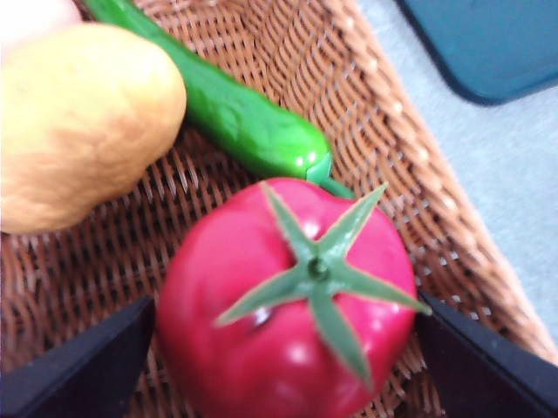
- real distance the green cucumber at pixel [235, 118] to the tomato at pixel [284, 305]: 10cm.
- viewer distance to the tomato at pixel [284, 305]: 10cm.
- Distance (the surface at [190, 319], the orange-yellow fruit at pixel [78, 122]): 8cm.
